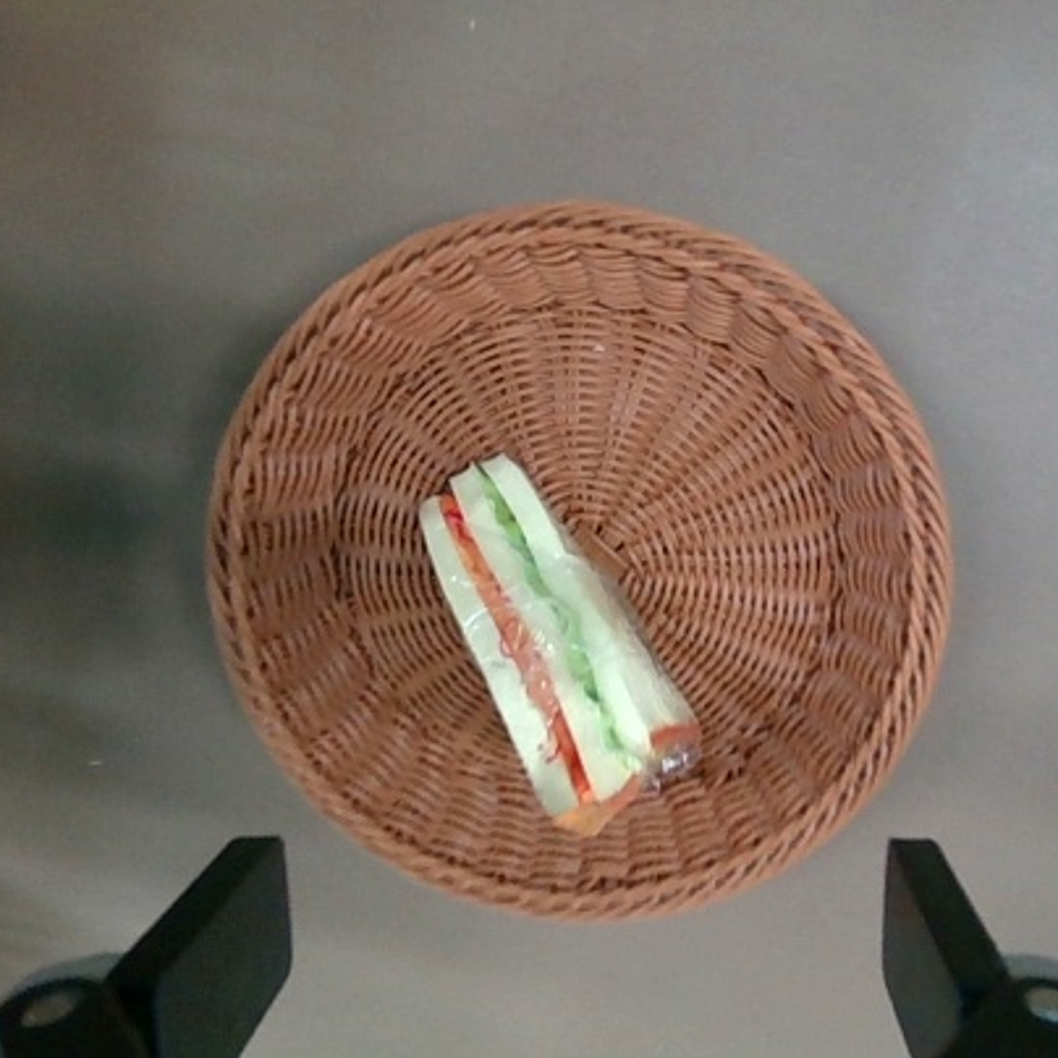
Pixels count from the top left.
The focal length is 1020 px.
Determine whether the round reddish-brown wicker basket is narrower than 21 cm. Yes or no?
no

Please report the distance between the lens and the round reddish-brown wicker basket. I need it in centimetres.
41.7 cm

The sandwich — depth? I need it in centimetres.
36.6 cm

